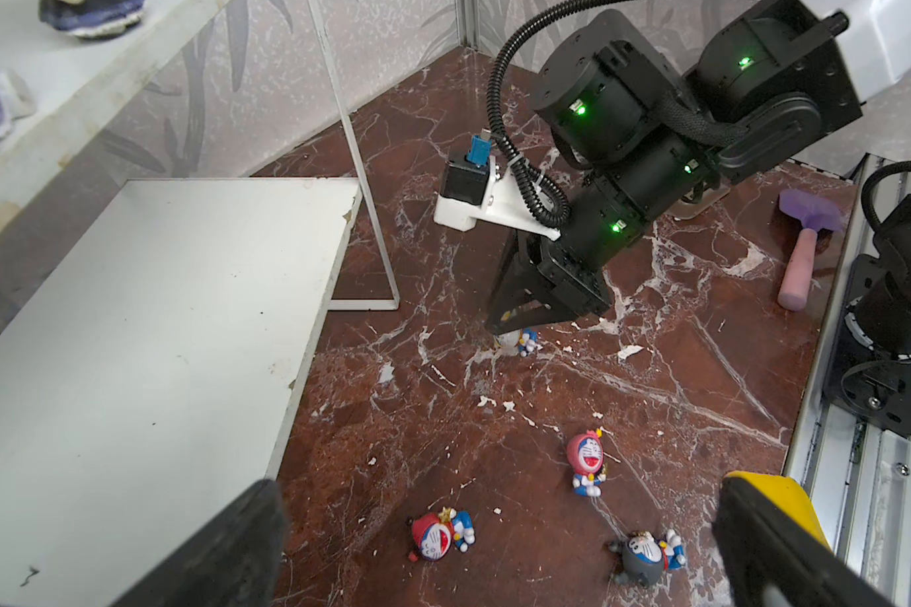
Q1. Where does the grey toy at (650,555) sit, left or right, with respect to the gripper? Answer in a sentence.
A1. In the photo, the grey toy at (650,555) is found to the right of the gripper.

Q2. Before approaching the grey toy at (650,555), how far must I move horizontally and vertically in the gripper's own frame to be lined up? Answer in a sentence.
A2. The in-plane displacement from the gripper axis to the grey toy at (650,555) amounts to 4.3in right and 9.2in down.

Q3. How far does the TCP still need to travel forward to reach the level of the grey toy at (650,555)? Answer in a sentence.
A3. The forward distance from the fingertips along the tool axis to the grey toy at (650,555) is 5.0in.

